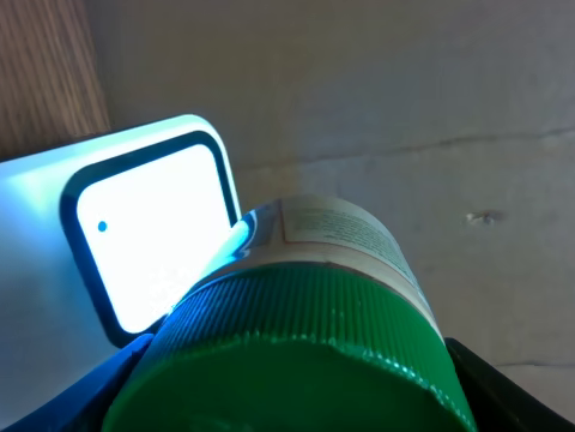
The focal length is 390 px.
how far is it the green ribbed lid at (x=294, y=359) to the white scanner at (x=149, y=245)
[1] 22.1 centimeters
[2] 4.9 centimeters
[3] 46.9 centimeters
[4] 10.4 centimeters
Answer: [4] 10.4 centimeters
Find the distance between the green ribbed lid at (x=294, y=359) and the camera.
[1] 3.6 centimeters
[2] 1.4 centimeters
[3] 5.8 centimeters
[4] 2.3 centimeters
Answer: [3] 5.8 centimeters
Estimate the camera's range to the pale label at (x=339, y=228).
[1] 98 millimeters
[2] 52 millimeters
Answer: [1] 98 millimeters
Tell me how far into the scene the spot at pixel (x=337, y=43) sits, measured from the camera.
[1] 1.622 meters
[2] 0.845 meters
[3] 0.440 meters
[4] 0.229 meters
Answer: [4] 0.229 meters
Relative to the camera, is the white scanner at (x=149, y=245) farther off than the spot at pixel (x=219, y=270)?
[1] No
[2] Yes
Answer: [2] Yes
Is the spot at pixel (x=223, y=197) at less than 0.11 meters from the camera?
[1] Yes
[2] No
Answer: [2] No
